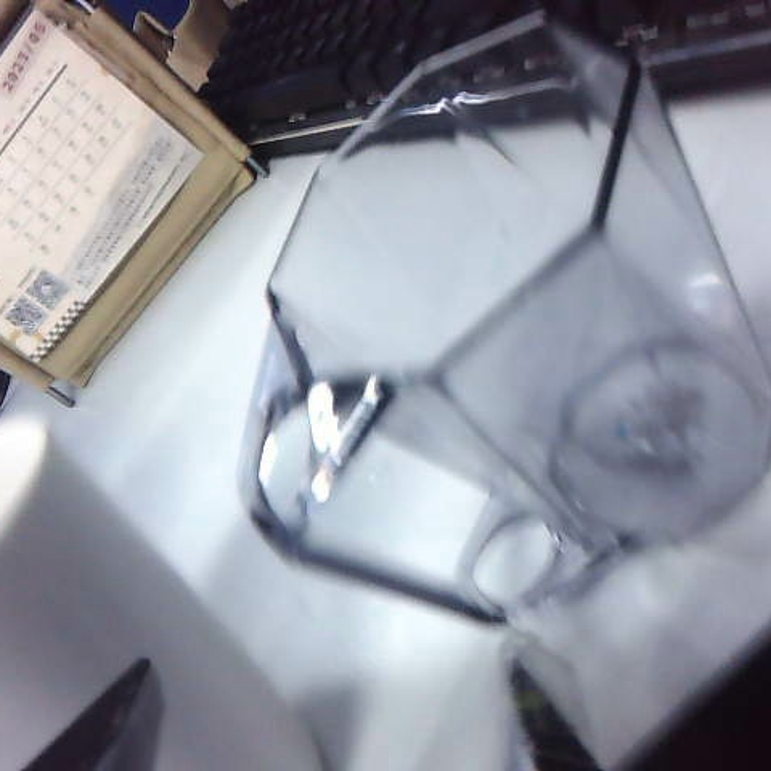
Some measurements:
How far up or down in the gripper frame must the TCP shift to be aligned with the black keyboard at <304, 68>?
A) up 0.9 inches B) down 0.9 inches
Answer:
A
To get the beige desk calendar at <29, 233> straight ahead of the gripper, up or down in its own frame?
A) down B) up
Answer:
A
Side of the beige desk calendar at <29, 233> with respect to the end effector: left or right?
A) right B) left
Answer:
B
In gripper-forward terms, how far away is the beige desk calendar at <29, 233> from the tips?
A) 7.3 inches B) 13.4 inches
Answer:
B
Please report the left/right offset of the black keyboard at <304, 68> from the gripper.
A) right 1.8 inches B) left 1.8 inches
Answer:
B
